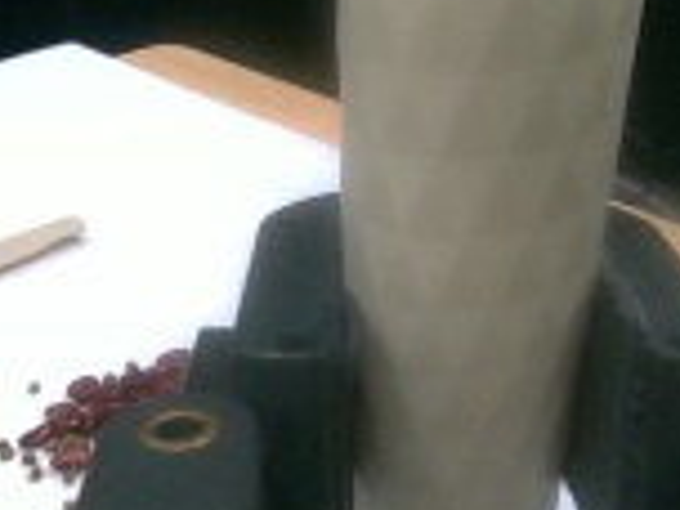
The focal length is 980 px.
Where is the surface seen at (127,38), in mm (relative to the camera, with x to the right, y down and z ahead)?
(-363, -372, 1677)

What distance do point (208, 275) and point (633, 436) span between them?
41.1 cm

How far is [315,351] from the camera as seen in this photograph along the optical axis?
0.253 feet

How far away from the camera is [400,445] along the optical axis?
8.9 cm

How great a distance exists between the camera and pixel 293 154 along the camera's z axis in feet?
1.979

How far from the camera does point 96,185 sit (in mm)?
554

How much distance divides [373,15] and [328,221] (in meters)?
0.030

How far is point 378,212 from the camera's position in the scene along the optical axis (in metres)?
0.081

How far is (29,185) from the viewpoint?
55.0cm

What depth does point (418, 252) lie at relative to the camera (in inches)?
3.15

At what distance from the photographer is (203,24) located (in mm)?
1773

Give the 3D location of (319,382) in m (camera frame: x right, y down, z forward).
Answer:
(-0.002, 0.010, 0.076)

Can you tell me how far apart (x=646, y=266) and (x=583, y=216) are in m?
0.012

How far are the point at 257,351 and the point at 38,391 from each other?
0.342 meters

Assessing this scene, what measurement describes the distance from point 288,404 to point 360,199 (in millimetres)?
18

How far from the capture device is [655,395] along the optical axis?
7.6cm

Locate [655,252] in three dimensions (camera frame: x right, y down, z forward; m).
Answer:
(0.030, 0.000, 0.092)

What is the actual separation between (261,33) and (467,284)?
174.1cm
